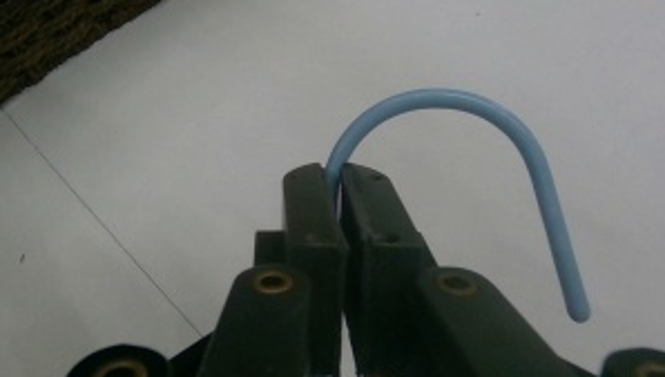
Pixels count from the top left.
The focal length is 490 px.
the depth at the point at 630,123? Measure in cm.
24 cm
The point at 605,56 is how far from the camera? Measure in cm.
26 cm
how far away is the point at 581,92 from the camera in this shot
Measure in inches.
10 in
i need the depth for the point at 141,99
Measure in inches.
9 in
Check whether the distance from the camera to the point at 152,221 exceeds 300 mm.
nope
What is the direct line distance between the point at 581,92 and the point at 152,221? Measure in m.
0.21 m
